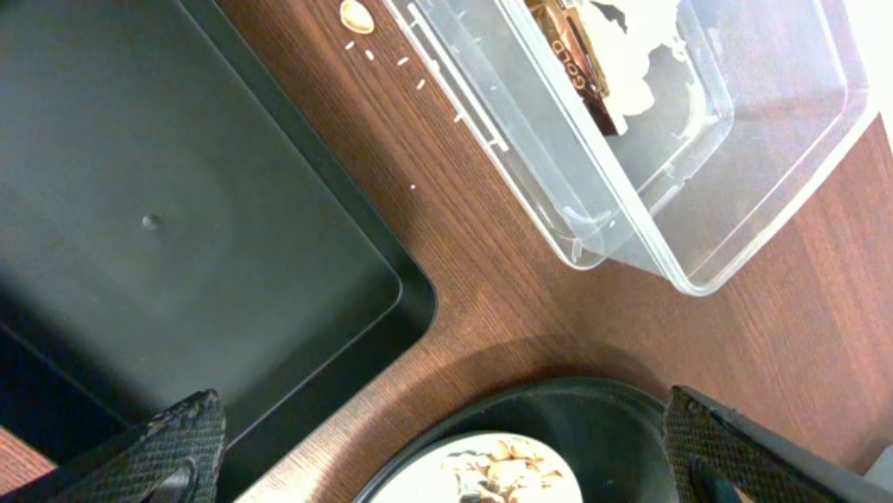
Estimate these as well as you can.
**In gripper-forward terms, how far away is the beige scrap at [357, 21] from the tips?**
about 217 mm

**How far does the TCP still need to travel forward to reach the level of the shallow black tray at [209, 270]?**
about 148 mm

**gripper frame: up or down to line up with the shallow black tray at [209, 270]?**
down

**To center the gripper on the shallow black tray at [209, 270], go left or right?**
left

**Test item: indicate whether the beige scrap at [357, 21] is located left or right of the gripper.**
left

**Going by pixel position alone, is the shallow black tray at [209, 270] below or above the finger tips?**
above

